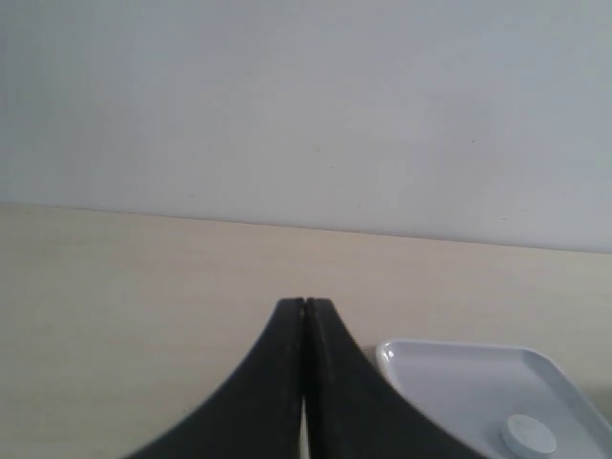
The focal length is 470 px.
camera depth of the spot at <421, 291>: 0.60 meters
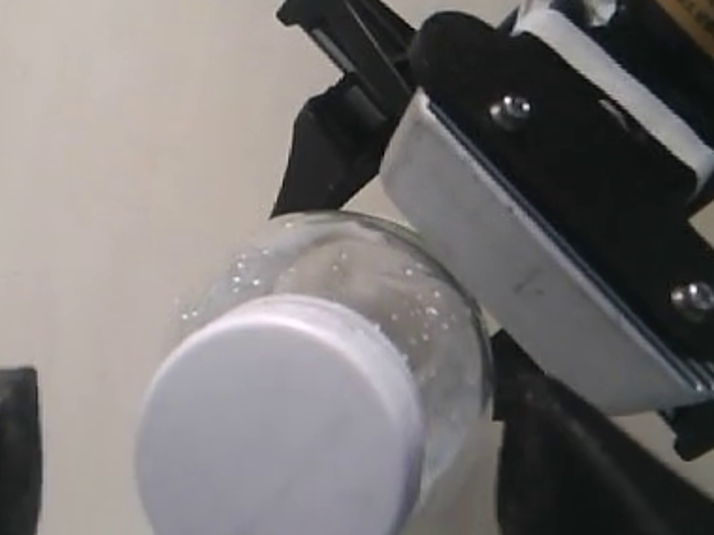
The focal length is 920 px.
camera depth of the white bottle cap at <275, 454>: 0.13 meters
